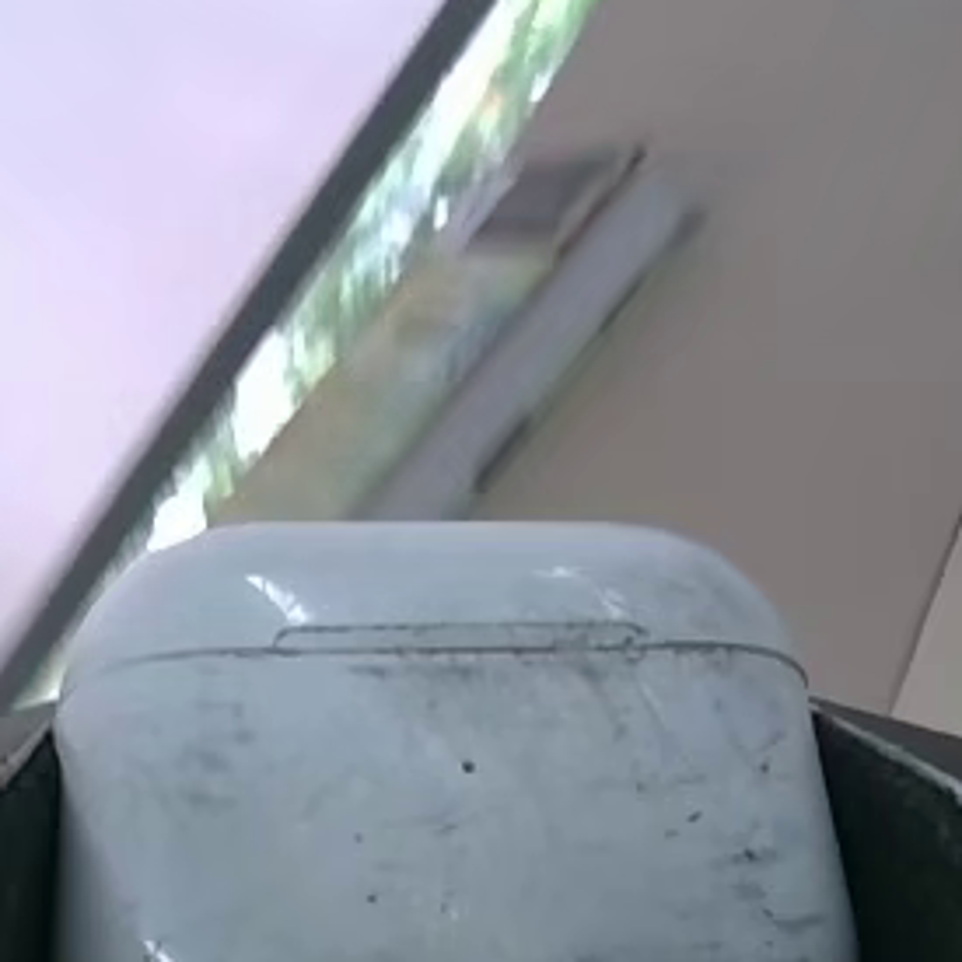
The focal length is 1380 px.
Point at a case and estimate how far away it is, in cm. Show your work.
Location: (453, 837)
Edge pixels: (62, 858), (839, 847)
Size in pixels = √((839 − 62)² + (858 − 847)²) = 777 px
True size ≈ 4.8 cm
Distance from the camera = focal length × true size / size in pixels = 1380 × 4.8 / 777 = 8.5 cm
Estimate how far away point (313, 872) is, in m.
0.08
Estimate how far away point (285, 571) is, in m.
0.09
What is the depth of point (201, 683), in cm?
8.6
